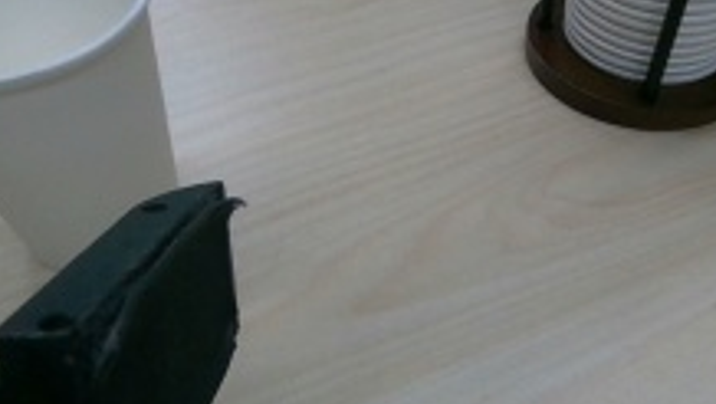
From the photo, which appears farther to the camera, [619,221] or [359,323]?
[619,221]

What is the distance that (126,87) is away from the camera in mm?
209

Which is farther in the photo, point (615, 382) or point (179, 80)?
point (179, 80)

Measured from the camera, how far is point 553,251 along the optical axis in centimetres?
24.5

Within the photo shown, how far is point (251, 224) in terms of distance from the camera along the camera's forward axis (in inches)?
10.31

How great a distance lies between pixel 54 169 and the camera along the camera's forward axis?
0.695ft

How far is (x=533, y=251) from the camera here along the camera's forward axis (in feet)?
0.807

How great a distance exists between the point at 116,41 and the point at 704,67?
0.227 m

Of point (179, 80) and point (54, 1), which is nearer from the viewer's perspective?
point (54, 1)

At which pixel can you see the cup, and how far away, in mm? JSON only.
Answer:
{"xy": [24, 83], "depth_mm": 186}

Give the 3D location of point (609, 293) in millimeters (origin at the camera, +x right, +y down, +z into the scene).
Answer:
(84, 31, 231)

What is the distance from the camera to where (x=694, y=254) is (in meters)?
0.240

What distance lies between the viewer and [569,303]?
230mm

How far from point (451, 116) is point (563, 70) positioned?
53mm

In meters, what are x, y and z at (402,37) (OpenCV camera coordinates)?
(0.022, -0.079, 0.339)

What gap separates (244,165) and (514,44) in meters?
0.141

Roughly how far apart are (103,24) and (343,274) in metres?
0.113

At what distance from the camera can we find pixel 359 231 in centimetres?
25.6
